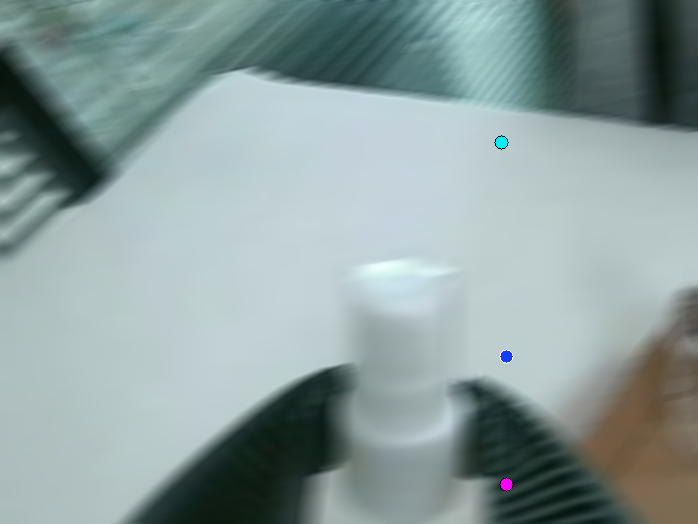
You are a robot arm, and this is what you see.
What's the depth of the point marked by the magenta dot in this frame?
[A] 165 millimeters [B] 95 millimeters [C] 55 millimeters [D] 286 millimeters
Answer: B
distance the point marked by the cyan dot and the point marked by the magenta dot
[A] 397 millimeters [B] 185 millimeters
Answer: A
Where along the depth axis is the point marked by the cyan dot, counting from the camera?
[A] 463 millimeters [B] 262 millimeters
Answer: A
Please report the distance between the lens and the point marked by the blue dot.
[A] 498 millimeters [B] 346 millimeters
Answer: B
